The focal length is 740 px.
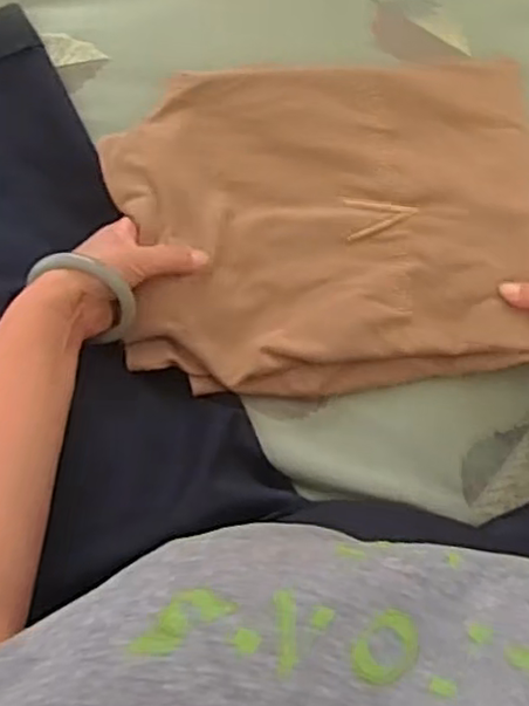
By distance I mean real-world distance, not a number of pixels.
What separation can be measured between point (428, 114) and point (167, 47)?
22.8 cm

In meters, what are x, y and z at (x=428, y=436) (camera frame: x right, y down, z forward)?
(0.131, 0.062, 0.585)

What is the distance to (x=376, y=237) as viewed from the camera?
0.573 metres

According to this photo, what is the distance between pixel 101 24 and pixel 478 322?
1.294ft

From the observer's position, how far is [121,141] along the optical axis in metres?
0.574

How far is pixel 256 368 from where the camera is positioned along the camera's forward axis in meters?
0.577

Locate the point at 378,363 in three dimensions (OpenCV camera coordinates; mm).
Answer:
(91, 5, 578)

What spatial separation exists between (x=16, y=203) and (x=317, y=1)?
299mm

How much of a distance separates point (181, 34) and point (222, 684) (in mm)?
519

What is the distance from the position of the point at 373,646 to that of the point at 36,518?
0.267 metres

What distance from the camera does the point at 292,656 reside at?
24.4 centimetres

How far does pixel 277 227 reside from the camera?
0.580 m

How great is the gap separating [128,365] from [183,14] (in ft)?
0.976

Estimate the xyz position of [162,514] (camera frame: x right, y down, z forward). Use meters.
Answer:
(-0.065, 0.102, 0.519)

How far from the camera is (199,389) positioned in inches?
22.87

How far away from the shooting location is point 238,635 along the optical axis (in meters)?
0.247

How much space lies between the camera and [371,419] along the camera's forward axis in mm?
590

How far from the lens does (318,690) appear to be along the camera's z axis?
0.238 metres
